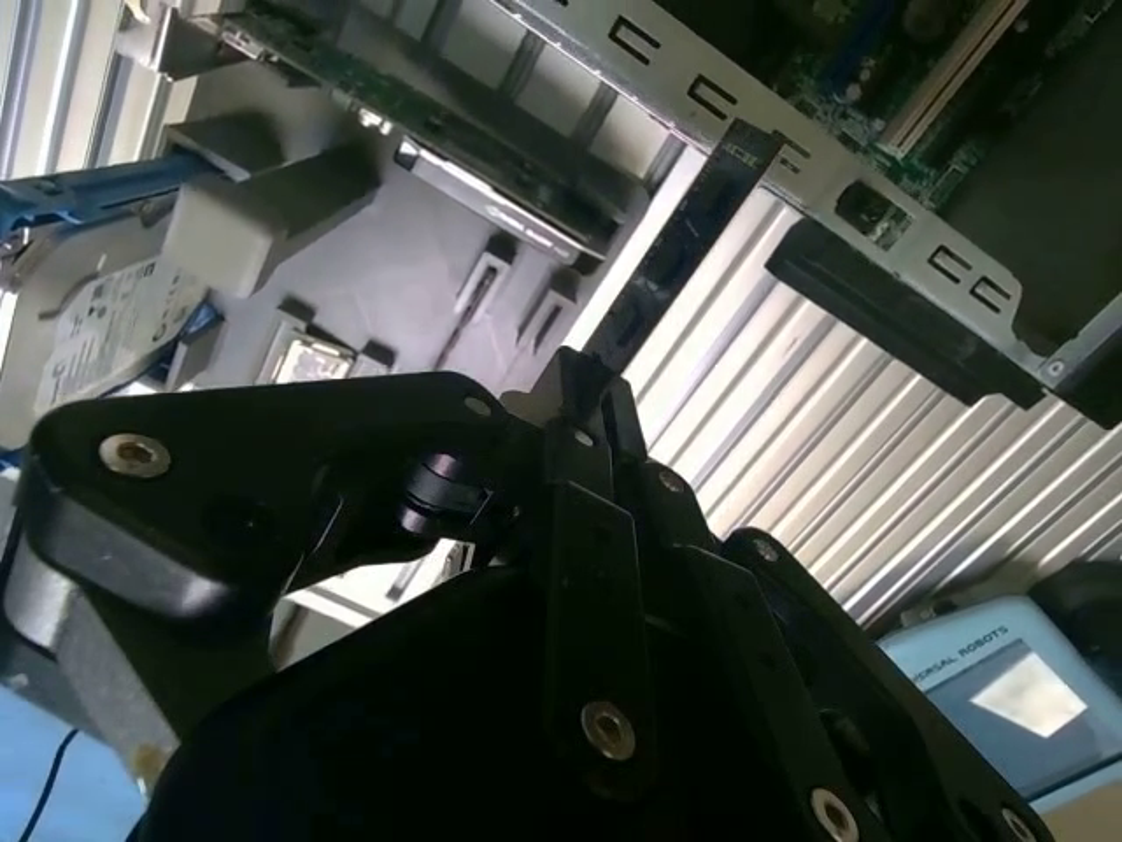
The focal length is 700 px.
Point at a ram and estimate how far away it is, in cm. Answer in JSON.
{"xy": [702, 230], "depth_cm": 14.0}
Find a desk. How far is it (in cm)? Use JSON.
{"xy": [842, 456], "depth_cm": 40.1}
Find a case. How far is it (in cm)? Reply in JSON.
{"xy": [842, 176], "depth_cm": 16.8}
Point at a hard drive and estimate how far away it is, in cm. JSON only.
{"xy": [106, 335], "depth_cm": 27.6}
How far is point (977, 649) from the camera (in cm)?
41.7
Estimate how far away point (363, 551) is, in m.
0.097
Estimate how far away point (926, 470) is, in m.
0.402
